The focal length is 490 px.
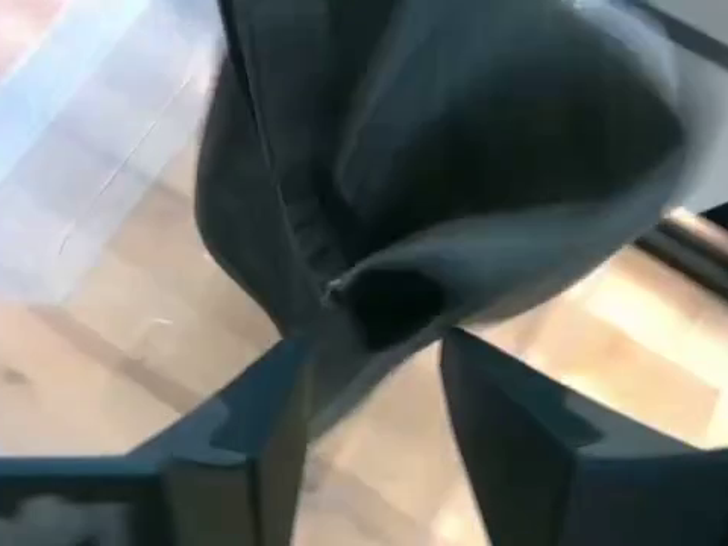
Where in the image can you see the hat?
[379,296]

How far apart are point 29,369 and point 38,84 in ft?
0.631

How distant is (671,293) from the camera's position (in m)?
0.331

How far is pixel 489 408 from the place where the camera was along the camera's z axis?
0.082 m

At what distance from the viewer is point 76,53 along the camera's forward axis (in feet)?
1.082

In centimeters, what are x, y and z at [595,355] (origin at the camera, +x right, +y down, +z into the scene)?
(14.6, 5.2, 31.8)

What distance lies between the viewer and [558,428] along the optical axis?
6.5 centimetres

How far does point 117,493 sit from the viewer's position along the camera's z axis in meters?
0.033

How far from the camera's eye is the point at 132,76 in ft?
1.083

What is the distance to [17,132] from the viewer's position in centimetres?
31.5

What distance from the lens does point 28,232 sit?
300mm

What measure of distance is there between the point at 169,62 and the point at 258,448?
346 mm

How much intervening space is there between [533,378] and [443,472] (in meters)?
0.236

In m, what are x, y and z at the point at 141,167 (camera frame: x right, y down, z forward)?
(-0.146, -0.069, 0.317)

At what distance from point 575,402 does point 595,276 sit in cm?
28.4
